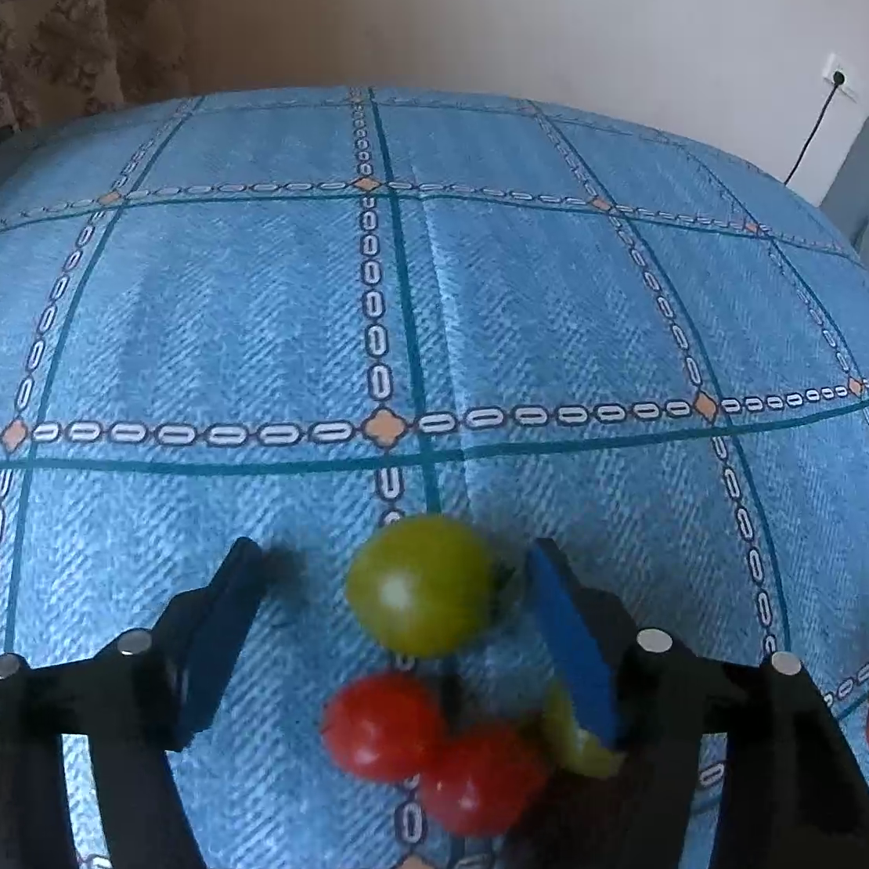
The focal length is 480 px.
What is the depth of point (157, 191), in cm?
19.3
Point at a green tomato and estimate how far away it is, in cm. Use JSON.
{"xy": [420, 581], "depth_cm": 9.7}
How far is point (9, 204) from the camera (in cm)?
19.0
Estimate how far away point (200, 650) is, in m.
0.075
